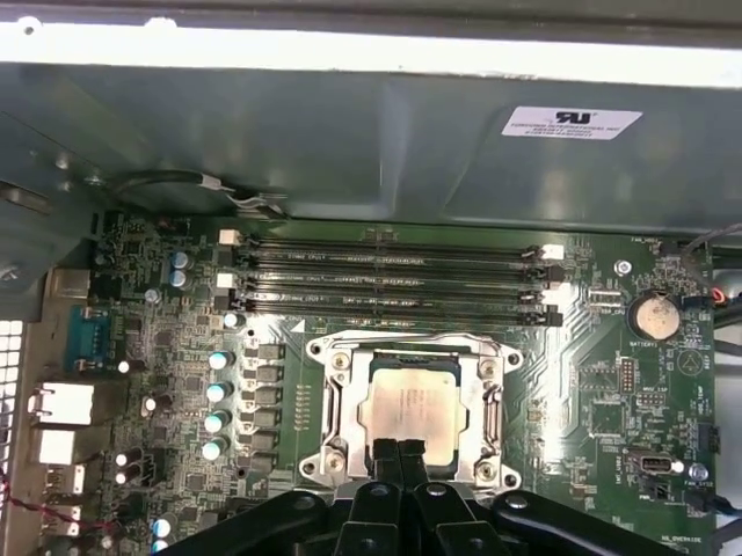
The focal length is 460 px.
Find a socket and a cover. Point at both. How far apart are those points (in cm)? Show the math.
Socket: at (493, 410), depth ≈ 21.1 cm
Cover: at (408, 349), depth ≈ 21.7 cm
Gap in the image plane ≈ 4.7 cm
Depth gap = 21.7 - 21.1 = 0.6 cm
Total distance = √(gap in the image plane² + depth gap²) = √(4.7² + 0.6²) = 4.7 cm
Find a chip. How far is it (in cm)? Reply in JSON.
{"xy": [408, 405], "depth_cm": 21.0}
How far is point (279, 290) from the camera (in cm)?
22.2
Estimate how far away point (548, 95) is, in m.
0.103
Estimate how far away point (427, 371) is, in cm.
21.1
